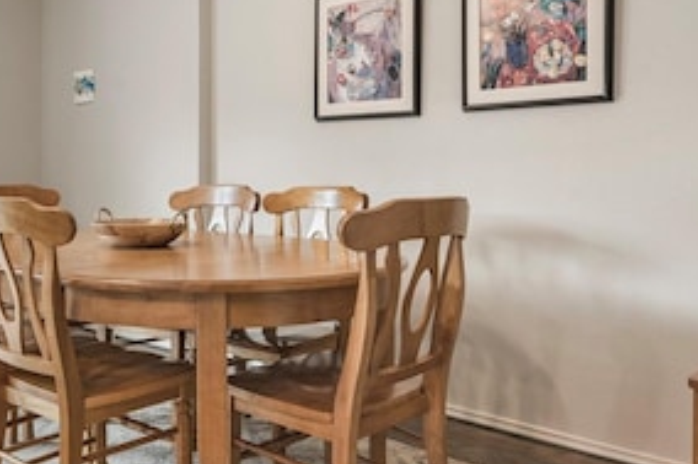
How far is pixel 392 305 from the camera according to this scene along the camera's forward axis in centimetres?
174

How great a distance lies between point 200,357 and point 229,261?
1.21ft

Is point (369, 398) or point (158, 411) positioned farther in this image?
point (158, 411)

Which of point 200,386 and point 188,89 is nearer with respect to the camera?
point 200,386

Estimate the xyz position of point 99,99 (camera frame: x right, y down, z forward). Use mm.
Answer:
(-1634, -866, 4471)

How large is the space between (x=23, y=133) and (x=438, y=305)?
3.94 m

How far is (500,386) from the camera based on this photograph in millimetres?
3032

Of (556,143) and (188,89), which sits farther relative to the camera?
(188,89)

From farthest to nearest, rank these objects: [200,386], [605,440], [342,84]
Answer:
[342,84] → [605,440] → [200,386]

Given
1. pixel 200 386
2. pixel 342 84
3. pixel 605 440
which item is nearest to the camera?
pixel 200 386

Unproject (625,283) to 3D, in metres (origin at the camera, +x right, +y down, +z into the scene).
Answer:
(0.93, 0.17, 2.70)

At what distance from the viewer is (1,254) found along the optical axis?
5.62 ft

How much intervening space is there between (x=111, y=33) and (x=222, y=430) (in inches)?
133

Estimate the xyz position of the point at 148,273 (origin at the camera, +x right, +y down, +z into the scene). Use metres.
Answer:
(-0.49, 0.10, 1.71)

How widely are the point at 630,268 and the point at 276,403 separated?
58.2 inches

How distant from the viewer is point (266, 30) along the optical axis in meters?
3.65

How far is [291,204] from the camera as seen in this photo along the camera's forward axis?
2861mm

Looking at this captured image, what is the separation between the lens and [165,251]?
220 centimetres

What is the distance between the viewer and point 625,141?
8.72 ft

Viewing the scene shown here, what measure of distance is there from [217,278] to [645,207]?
5.35 feet

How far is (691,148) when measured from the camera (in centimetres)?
254

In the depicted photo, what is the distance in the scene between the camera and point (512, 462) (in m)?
2.70

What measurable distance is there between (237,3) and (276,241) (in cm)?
184
